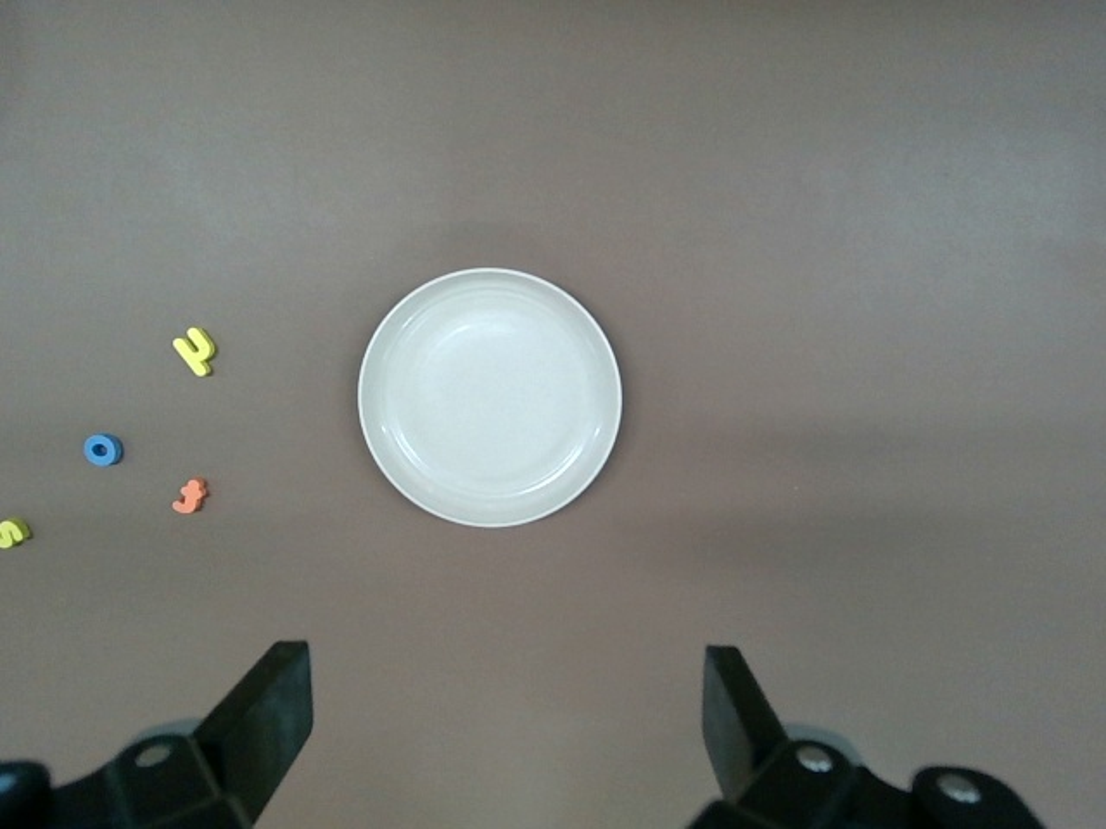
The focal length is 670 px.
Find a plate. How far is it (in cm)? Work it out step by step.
Location: (489, 387)
Edges: (358, 397), (621, 397)
Size in the image = 621 - 358 = 263 px
Physical size ≈ 19.9 cm
Depth = focal length * physical size / size in the image = 670 * 19.9 / 263 = 50.7 cm
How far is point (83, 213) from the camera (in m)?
0.50
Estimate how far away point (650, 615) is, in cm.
56.6
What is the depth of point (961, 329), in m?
0.52
